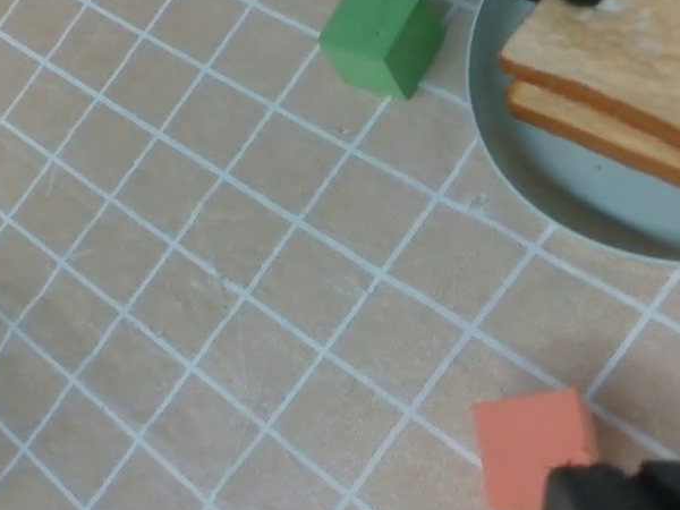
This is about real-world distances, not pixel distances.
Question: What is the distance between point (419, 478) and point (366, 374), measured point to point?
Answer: Approximately 4.7 centimetres.

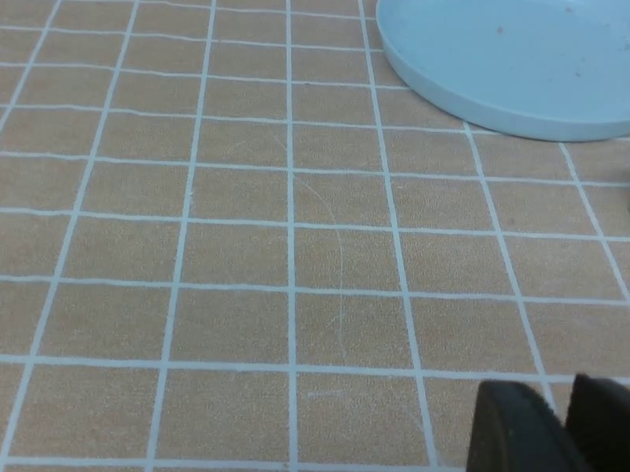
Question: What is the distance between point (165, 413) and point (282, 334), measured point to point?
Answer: Approximately 5.5 centimetres.

